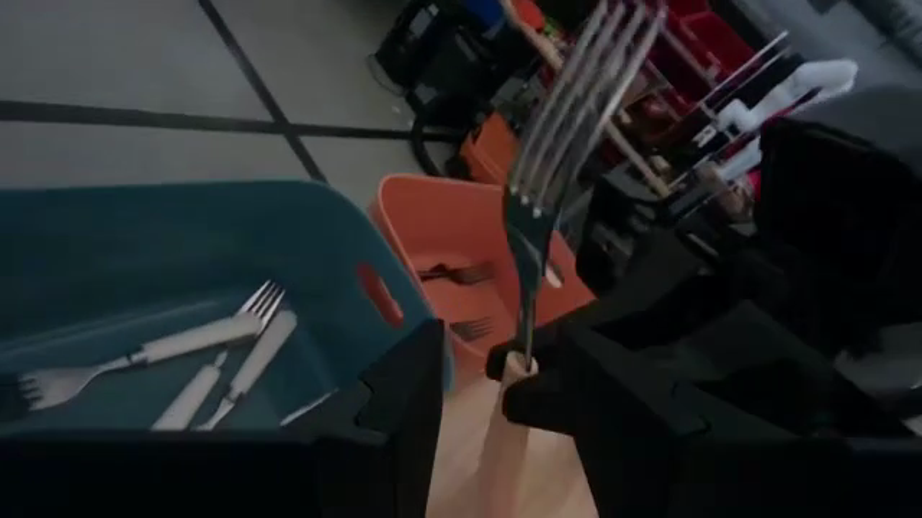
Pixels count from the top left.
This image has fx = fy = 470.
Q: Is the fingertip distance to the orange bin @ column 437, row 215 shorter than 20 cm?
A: no
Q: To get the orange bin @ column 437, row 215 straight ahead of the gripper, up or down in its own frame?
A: down
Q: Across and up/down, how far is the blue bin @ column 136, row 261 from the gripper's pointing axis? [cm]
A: 21.2 cm to the left; 4.0 cm down
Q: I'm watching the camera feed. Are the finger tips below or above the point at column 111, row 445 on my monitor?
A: above
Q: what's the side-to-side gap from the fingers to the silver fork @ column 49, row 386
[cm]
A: 24.7 cm to the left
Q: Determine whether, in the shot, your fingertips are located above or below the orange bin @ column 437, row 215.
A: below
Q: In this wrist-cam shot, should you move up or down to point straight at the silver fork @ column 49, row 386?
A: down
